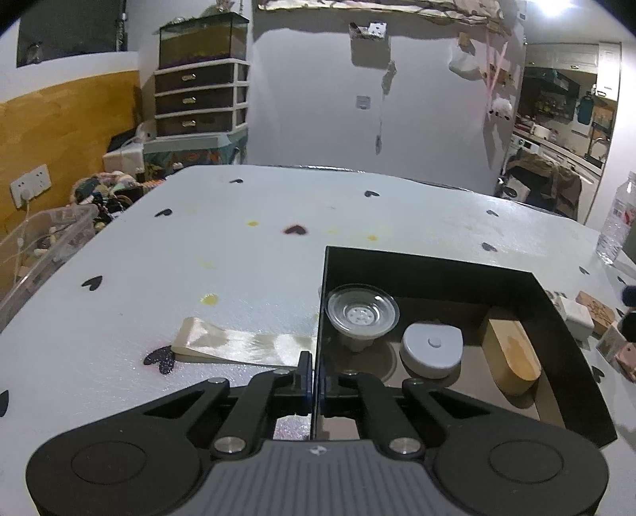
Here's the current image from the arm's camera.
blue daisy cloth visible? No.
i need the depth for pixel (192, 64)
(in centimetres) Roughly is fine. 74 cm.
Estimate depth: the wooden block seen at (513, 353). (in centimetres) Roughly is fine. 20 cm.
